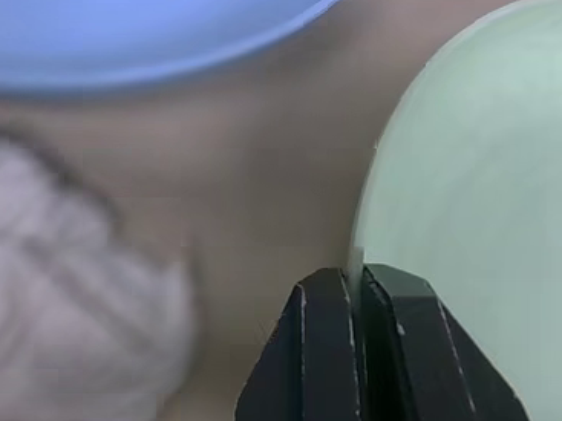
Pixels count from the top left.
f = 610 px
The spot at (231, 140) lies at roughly 14.2 centimeters from the camera.
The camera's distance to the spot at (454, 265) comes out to 12.8 centimeters.
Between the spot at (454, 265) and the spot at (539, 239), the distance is 2.8 centimeters.
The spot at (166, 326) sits 12.0 centimeters from the camera.
